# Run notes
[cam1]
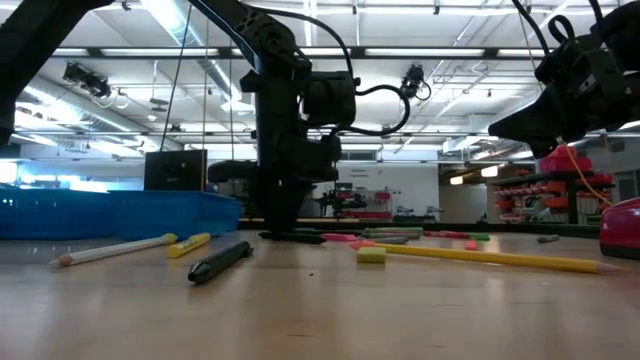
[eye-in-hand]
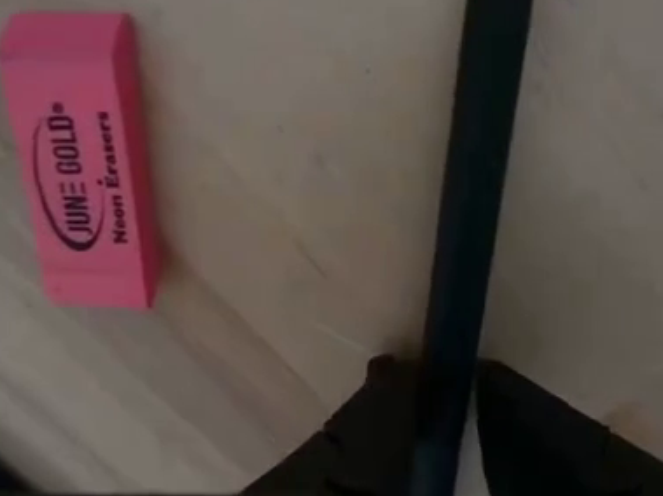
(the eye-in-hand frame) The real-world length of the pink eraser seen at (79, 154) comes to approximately 4.7 centimetres.
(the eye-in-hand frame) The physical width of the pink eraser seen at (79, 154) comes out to 1.9 centimetres.
